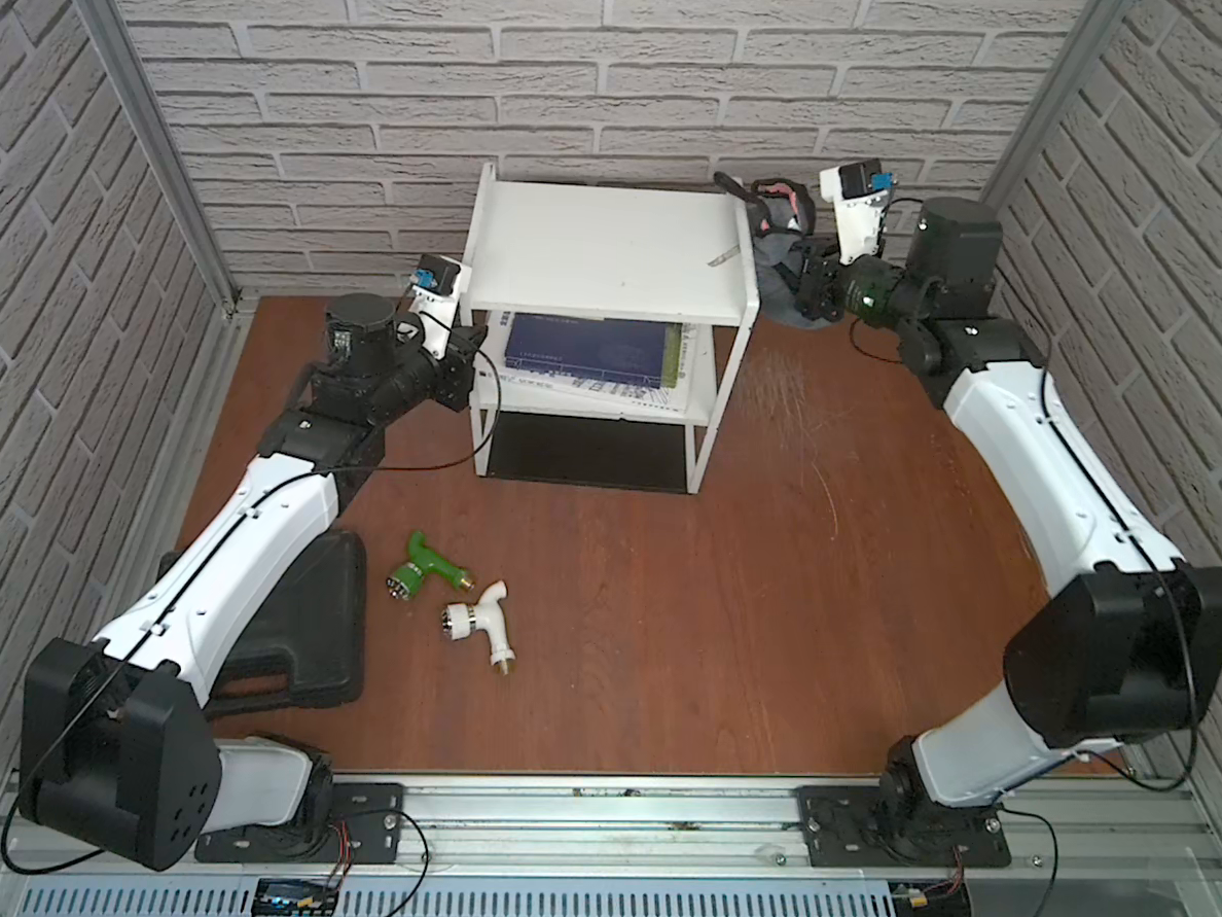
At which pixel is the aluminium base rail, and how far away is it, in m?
(564, 833), 0.761 m
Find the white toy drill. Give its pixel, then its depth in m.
(460, 621), 0.859 m
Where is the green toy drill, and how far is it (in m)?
(423, 560), 0.923 m
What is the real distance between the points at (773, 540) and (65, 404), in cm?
86.7
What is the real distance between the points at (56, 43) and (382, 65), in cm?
36.1
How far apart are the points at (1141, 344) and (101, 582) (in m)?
1.267
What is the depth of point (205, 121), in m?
1.023
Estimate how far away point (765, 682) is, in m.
0.852
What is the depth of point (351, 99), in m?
0.998
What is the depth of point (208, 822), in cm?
46.2
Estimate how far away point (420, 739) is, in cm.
81.3
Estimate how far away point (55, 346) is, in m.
0.829
